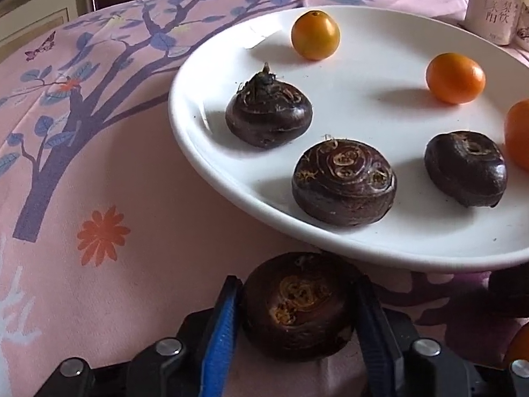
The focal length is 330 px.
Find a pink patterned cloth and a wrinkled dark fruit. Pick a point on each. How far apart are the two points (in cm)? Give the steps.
Pink patterned cloth: pixel (59, 230), depth ≈ 14.5 cm
Wrinkled dark fruit: pixel (345, 184), depth ≈ 12.2 cm
Difference in the image plane ≈ 14.8 cm
Depth difference = 14.5 − 12.2 = 2.3 cm
Total distance = √(difference in the image plane² + depth difference²) = √(14.8² + 2.3²) = 15.0 cm
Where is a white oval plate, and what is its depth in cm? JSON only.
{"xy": [369, 94], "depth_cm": 20.5}
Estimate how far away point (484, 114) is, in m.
0.197
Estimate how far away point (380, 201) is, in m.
0.124
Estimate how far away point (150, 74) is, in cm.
23.6
